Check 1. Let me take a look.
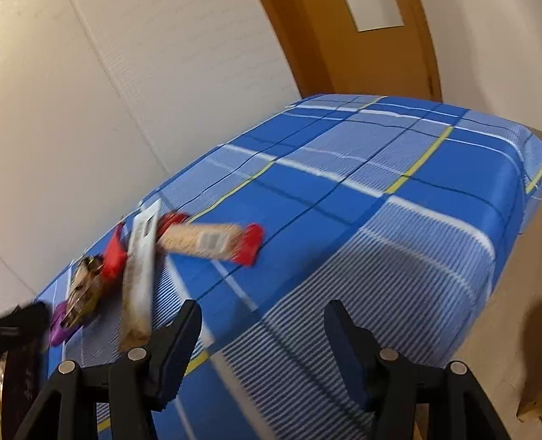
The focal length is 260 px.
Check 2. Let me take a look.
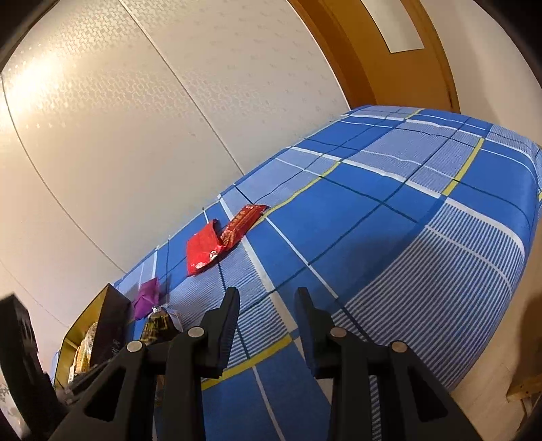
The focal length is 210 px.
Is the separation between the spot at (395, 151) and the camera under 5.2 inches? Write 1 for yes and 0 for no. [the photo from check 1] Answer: 0
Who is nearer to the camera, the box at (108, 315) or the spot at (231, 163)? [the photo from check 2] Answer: the box at (108, 315)
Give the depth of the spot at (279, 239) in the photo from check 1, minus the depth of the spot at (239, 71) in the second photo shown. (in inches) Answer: -6 inches
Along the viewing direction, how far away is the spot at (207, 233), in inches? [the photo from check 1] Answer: approximately 8 inches
